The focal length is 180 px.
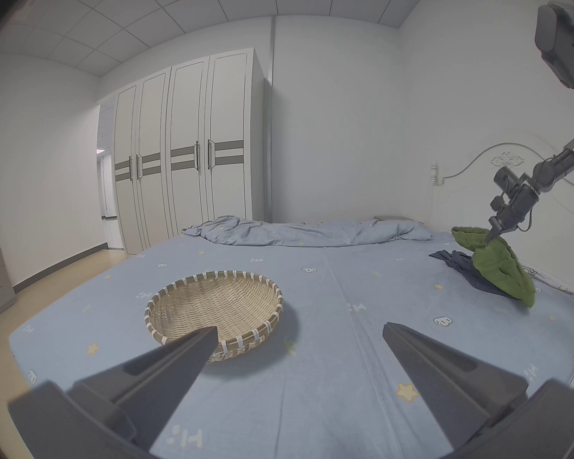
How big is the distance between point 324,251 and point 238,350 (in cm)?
64.9

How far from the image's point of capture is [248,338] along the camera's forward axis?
0.236 m

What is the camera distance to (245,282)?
458mm

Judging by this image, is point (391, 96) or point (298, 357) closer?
point (298, 357)

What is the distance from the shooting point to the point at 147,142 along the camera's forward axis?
4.485 ft

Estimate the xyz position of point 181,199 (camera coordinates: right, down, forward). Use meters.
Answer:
(-0.918, -0.268, 1.466)

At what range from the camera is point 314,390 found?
0.700ft

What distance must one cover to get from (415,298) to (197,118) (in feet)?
5.920

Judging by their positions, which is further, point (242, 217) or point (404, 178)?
point (404, 178)

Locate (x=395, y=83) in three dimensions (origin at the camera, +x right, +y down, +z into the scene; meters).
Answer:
(1.159, -1.651, 1.496)

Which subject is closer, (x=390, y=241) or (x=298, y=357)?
(x=298, y=357)

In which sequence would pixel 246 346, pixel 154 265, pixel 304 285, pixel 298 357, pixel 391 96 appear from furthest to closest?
pixel 391 96
pixel 154 265
pixel 304 285
pixel 298 357
pixel 246 346

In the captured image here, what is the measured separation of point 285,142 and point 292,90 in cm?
58.6

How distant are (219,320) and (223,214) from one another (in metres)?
1.205

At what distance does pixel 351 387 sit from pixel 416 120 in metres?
2.178

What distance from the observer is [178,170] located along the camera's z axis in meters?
1.408

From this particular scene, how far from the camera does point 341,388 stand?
21.1cm

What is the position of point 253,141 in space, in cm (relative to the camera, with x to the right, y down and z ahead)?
(-27.9, -72.7, 143.0)

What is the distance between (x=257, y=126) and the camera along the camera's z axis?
1.517 metres

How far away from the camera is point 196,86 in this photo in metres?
1.232

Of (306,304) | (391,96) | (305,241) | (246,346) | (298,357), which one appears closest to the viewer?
(246,346)

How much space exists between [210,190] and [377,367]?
153.0 centimetres

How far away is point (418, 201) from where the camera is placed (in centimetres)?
150.4
